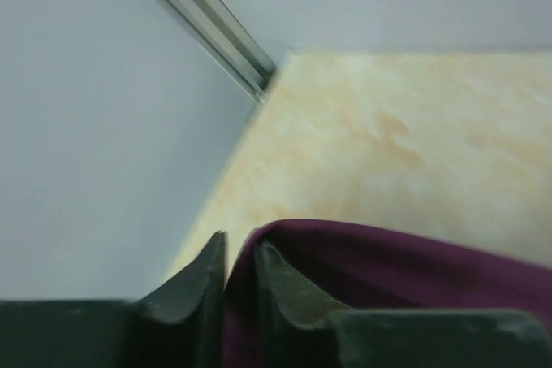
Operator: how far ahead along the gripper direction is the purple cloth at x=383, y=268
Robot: 0.014 m
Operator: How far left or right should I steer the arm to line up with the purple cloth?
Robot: right by 0.081 m
